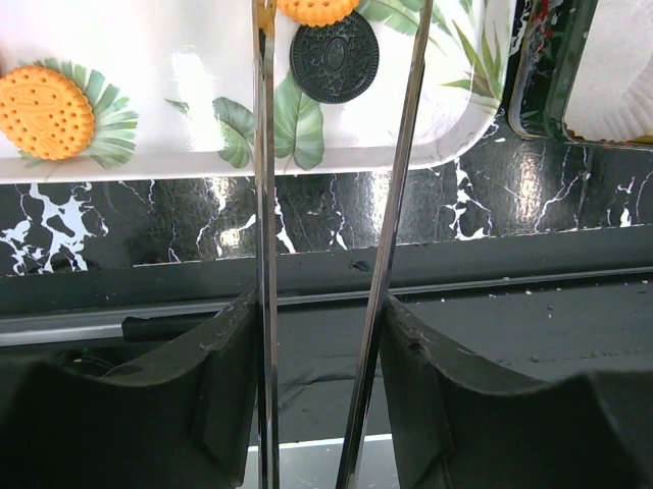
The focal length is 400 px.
Do you know how far the fingertips are from the orange cookie at (46, 112)? (in inches) Return JSON. Answer: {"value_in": 7.1}
The black cookie at (334, 58) — how far ahead of the fingertips along the approach axis? (in inches) Return JSON. Answer: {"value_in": 4.9}
From the jaws, how far left or right is the leaf-print tray at (161, 68)? (in inches) Return JSON. Use signs: + is right. Answer: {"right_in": -3.5}
